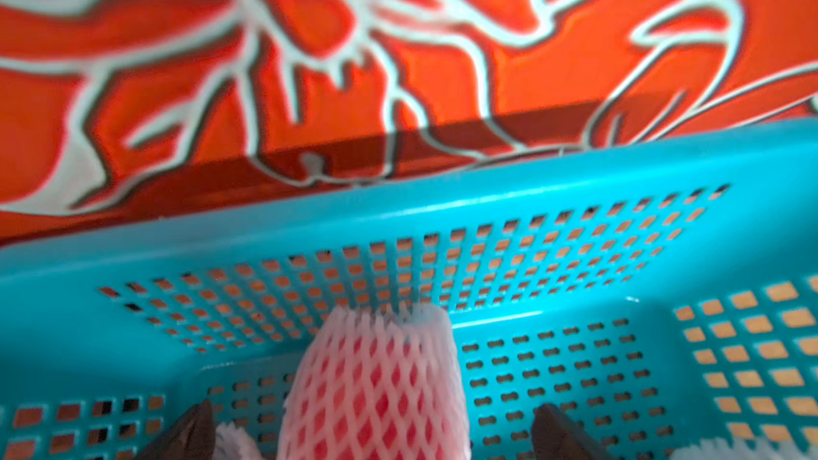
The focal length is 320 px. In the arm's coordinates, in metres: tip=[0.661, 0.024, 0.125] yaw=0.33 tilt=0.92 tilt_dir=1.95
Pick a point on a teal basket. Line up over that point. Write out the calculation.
Teal basket: at (625, 275)
Spot straight below the gripper: (378, 415)
Error right in the image ≈ 0.136 m
Error up in the image ≈ 0.063 m
Image right, in the arm's axes = (cos(yaw), sin(yaw)) = (cos(0.33), sin(0.33)) = (0.946, 0.324)
Image up, in the arm's axes = (-sin(yaw), cos(yaw)) = (-0.324, 0.946)
Move = error right × image right + error up × image up = 0.136 × (0.946, 0.324) + 0.063 × (-0.324, 0.946) = (0.108, 0.104) m
Target = tip + move = (0.661, 0.024) + (0.108, 0.104) = (0.769, 0.128) m
Distance to move = √(0.108² + 0.104²) = 0.150 m
Lined up to begin with (within 0.02 m)? 0.150 ≥ 0.02, so no
